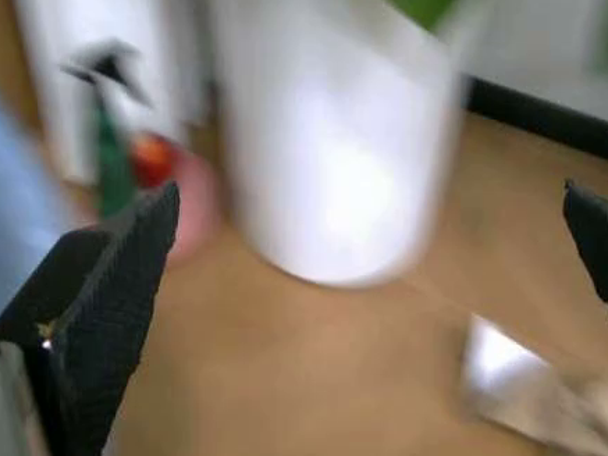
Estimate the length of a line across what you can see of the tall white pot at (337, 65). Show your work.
Physical size ≈ 30.2 cm
Edge pixels: (220, 79), (454, 53)
Size in the image = √((454 - 220)² + (79 - 53)²) = 235 px
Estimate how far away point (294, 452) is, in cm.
51.9
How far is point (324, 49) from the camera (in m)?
0.481
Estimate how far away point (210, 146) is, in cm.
84.2
